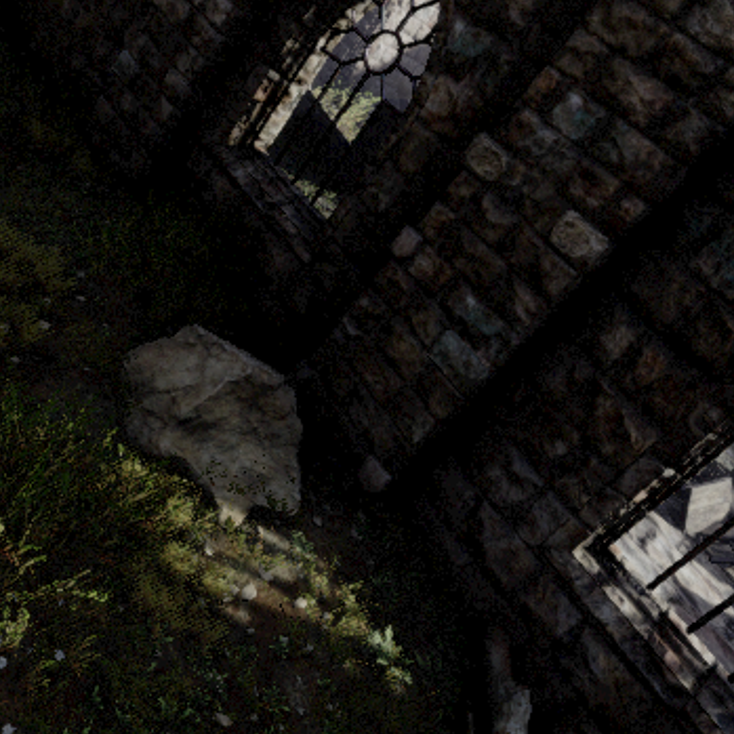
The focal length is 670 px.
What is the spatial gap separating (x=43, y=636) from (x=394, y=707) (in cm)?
233

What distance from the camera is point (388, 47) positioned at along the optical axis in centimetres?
1682

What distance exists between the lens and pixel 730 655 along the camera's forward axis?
8646mm

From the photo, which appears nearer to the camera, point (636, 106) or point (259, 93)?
point (636, 106)

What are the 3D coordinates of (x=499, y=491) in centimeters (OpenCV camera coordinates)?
(106, 96, 582)

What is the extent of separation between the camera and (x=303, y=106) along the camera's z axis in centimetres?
1280

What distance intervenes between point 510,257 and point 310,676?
127 inches

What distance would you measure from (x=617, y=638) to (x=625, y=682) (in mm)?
303

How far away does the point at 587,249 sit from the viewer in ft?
15.9

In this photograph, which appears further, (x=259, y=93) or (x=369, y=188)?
(x=259, y=93)

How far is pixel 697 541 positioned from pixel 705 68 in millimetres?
8064

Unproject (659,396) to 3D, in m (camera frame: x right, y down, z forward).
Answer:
(2.08, 0.16, 5.09)

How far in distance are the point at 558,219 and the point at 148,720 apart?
406cm

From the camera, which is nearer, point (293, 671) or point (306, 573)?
point (293, 671)

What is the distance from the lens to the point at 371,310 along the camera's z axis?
5.96 m

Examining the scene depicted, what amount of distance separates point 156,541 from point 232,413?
126 centimetres

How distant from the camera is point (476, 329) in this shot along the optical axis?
544 cm

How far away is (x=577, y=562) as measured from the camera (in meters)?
5.61

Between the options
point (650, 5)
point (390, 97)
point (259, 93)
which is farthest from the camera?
point (390, 97)

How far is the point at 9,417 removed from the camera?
363 cm

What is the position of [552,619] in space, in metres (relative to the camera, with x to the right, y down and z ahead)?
(1.40, 1.88, 5.69)

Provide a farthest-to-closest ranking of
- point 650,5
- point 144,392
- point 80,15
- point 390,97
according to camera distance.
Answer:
point 390,97
point 80,15
point 144,392
point 650,5

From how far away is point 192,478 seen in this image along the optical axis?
5081 millimetres
